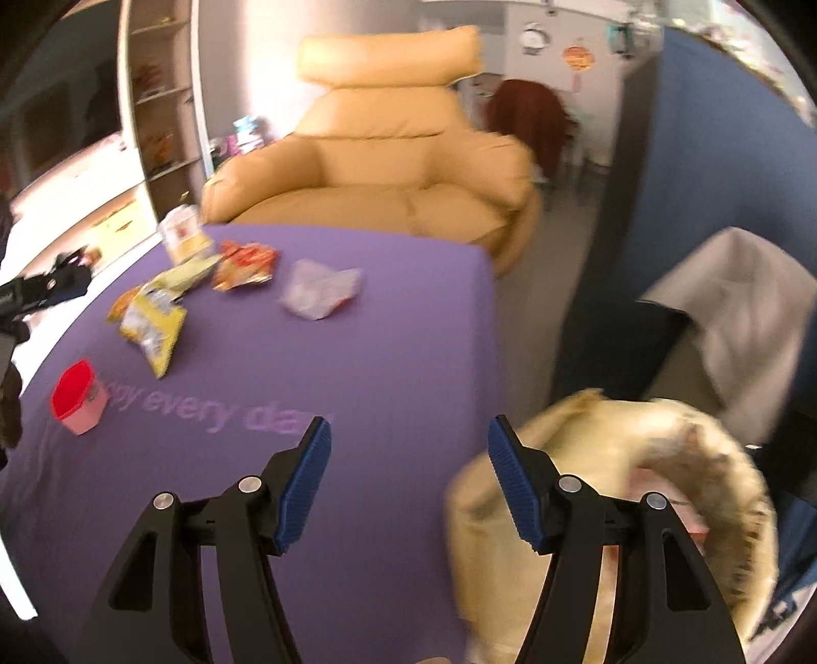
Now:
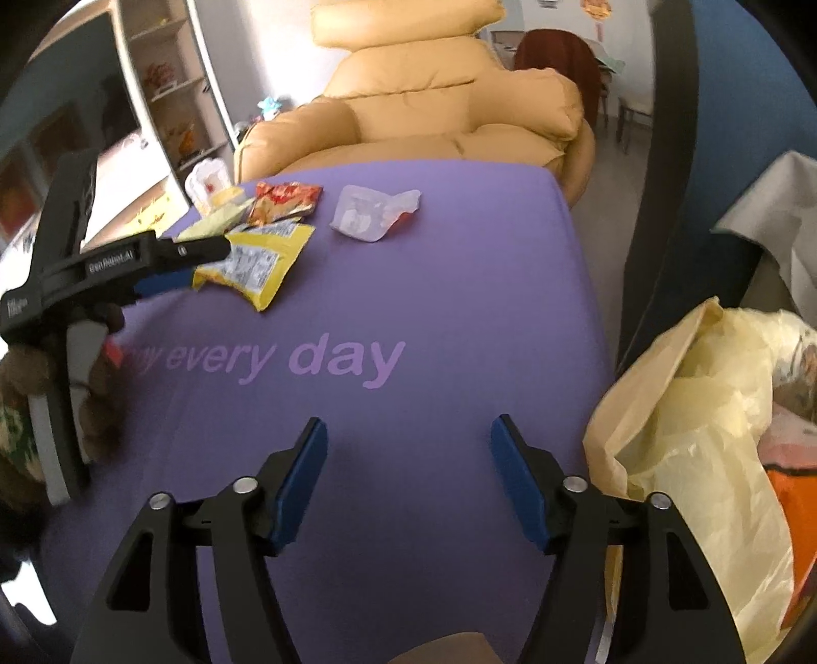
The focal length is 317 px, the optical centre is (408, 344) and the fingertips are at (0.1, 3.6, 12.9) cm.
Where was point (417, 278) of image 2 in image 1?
[347, 358]
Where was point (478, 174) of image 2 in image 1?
[417, 254]
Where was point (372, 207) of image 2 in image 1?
[319, 282]
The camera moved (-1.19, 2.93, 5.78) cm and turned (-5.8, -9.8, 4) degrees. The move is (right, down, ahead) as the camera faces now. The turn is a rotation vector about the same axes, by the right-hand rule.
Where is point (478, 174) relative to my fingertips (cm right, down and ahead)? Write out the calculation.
Match in image 1: (417, 254)
Lens distortion: too large to triangulate
Estimated depth ≈ 28.4 cm
Right of the camera ≈ 7.1 cm
Down from the camera ≈ -17.2 cm
From the fingertips = (right, down, depth) − fingertips = (7.1, -17.2, 28.4) − (0.1, 3.6, 12.9) = (7.0, -20.8, 15.5) cm
Would closing now pinch that exact spot? no
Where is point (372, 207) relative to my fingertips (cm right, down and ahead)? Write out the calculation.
Match in image 1: (319, 282)
Lens distortion: too large to triangulate
Estimated depth ≈ 25.6 cm
Right of the camera ≈ -3.2 cm
Down from the camera ≈ -11.9 cm
From the fingertips = (right, down, depth) − fingertips = (-3.2, -11.9, 25.6) − (0.1, 3.6, 12.9) = (-3.3, -15.5, 12.7) cm
Would closing now pinch that exact spot? no
